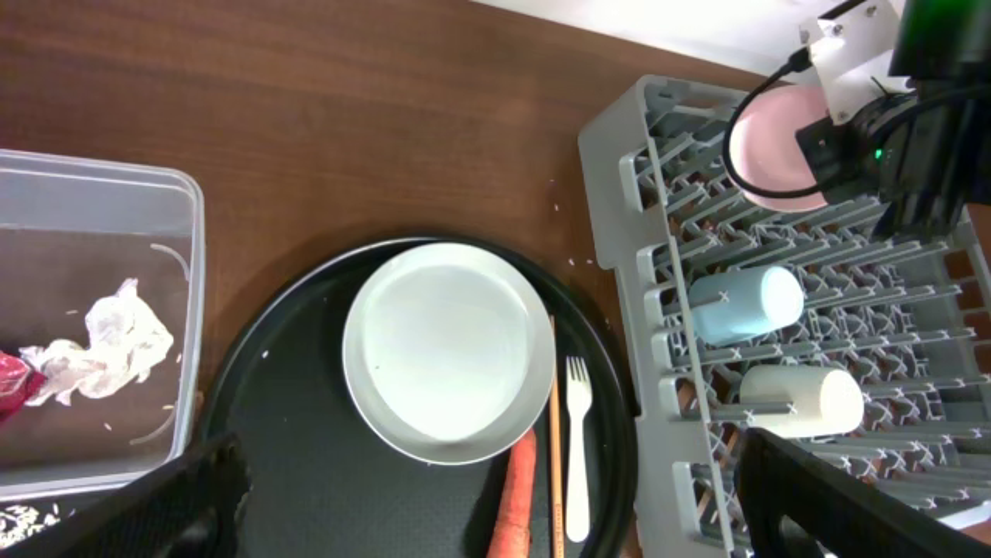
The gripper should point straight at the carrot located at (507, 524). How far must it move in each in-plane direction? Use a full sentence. Lining up the fingers on the carrot located at (507, 524) means moving them 0.9 centimetres right and 27.9 centimetres down.
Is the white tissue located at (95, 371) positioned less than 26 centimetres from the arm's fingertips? nope
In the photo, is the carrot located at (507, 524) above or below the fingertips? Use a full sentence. In the photo, the carrot located at (507, 524) is below the fingertips.
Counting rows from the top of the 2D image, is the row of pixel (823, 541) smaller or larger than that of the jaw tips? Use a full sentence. The row number is larger for pixel (823, 541).
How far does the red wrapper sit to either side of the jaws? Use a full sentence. Laterally, the red wrapper lies away from the gripper tips by 30.5 centimetres left.
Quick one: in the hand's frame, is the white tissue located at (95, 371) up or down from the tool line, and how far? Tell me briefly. The gripper should go 12.7 centimetres down.
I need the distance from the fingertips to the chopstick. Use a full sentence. The straight-line distance between the gripper tips and the chopstick is 37.7 centimetres.
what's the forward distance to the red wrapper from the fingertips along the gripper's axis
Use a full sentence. In the pointing direction, the distance still to close between the jaws and the red wrapper is 18.8 centimetres.
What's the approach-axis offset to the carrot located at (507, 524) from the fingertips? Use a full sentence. To be level with the carrot located at (507, 524), the gripper must still advance 20.3 centimetres.
